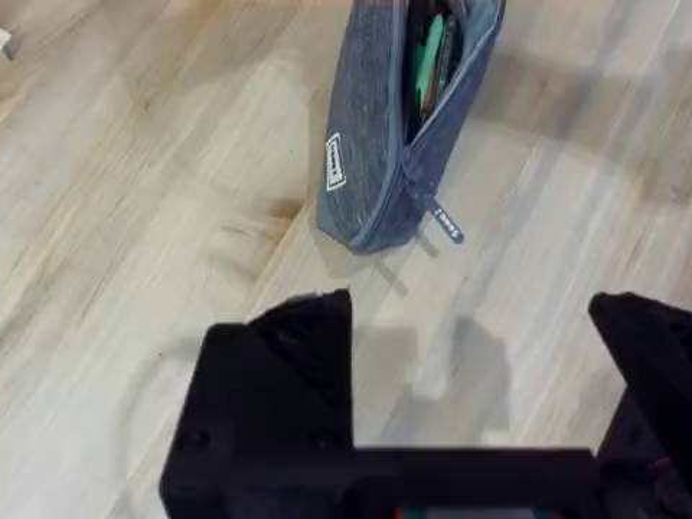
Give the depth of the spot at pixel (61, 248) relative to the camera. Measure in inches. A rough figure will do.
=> 15 inches
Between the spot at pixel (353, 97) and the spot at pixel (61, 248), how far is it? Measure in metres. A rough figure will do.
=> 0.24 metres
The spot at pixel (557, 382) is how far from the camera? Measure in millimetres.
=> 399 millimetres
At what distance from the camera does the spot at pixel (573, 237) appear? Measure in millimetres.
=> 422 millimetres
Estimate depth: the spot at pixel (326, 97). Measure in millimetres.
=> 429 millimetres
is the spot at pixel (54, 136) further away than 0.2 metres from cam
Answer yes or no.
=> yes
